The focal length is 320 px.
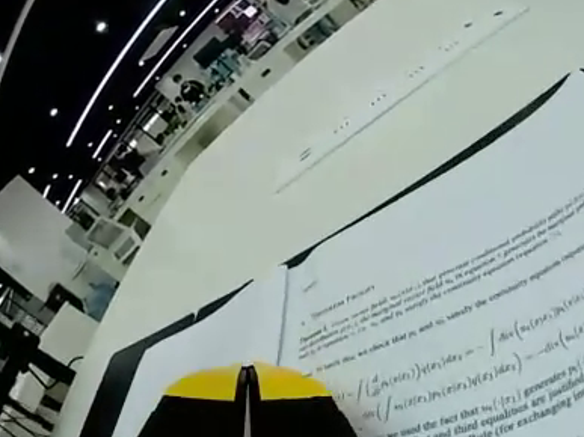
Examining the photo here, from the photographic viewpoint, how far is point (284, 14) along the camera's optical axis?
3620mm

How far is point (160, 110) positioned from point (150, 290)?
17.562ft

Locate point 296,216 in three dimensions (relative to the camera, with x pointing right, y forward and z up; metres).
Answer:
(0.003, 0.237, 0.002)

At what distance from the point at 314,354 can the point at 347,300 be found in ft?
0.09

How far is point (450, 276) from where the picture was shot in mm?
102

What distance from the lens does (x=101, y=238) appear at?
2.82 m

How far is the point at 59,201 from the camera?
4.41 meters

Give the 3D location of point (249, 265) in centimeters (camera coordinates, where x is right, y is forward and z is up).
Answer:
(-3.1, 23.5, -3.6)

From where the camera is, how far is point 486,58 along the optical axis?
0.18 metres

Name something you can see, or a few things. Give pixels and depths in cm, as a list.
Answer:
- printed page (501, 312): 7.9 cm

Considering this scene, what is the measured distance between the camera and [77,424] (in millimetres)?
259

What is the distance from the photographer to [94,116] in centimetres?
456.5

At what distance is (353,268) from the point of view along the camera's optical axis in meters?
0.14

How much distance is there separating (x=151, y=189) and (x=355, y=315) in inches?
103.89

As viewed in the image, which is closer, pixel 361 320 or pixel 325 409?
pixel 325 409

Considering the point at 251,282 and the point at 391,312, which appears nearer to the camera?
the point at 391,312

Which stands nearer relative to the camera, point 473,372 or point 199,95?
point 473,372

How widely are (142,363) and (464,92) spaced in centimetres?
33.9
